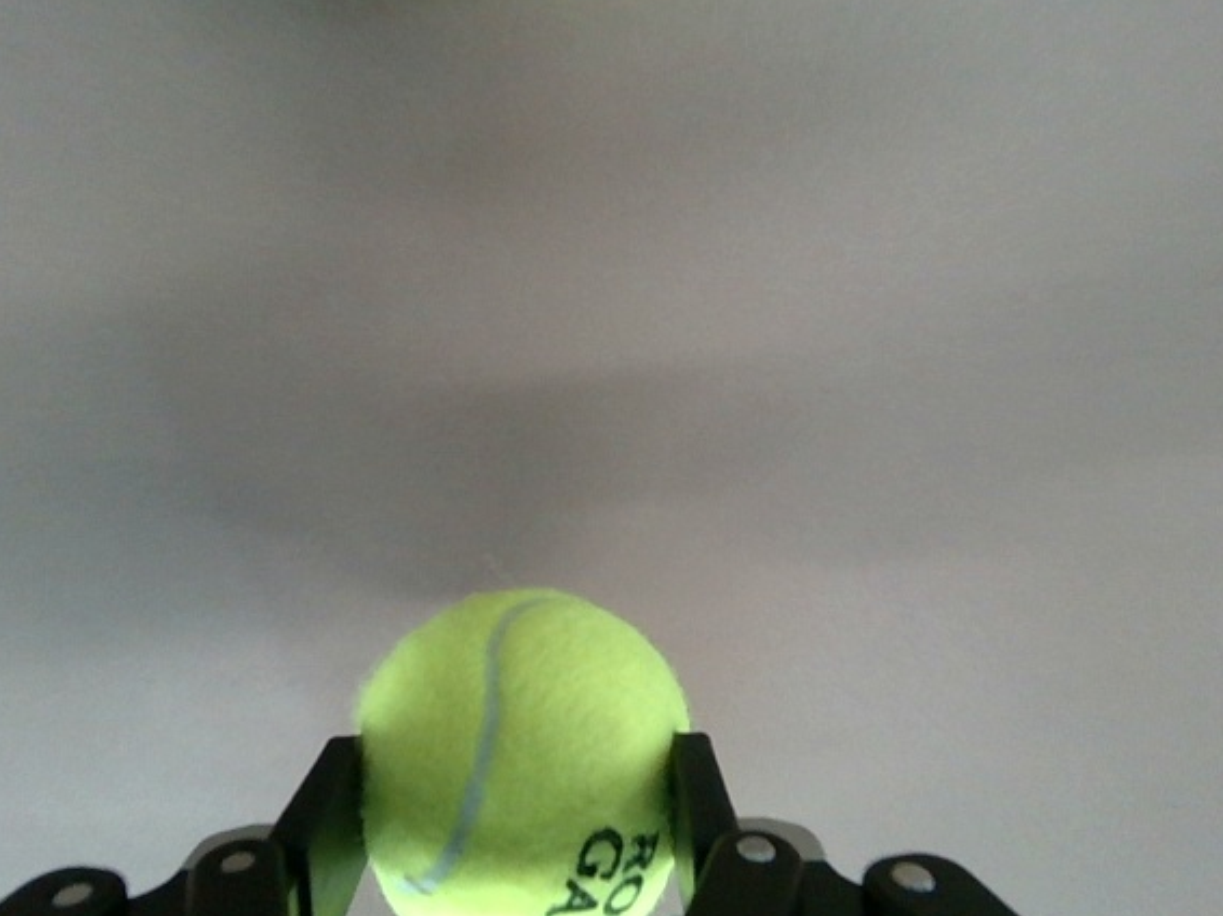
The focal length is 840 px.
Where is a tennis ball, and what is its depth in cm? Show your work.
Location: (517, 722)
Edges: (364, 778), (666, 778)
Apparent span = 666 - 364 = 302 px
Actual span ~ 5.0 cm
Distance = focal length * actual span / apparent span = 840 * 5.0 / 302 = 13.9 cm
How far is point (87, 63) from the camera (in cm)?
18.6
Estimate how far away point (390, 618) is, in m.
0.285
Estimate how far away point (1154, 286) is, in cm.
20.4
